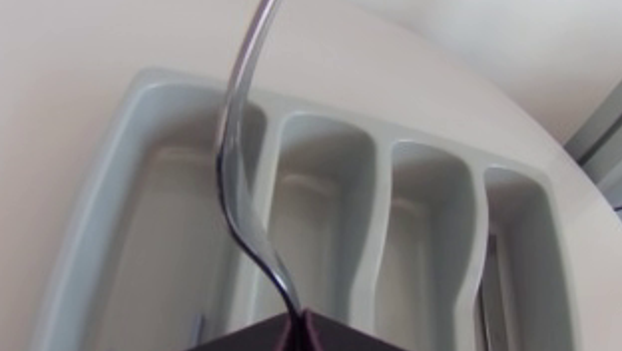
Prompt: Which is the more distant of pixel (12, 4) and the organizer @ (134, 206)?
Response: Pixel (12, 4)

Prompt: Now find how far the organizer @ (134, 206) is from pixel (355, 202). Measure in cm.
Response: 13.4 cm

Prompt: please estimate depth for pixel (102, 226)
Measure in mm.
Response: 216 mm

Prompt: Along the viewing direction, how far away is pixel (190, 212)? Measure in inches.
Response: 10.6 in

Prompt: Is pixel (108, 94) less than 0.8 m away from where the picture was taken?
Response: Yes

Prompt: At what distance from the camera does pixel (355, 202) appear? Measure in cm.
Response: 27.0 cm

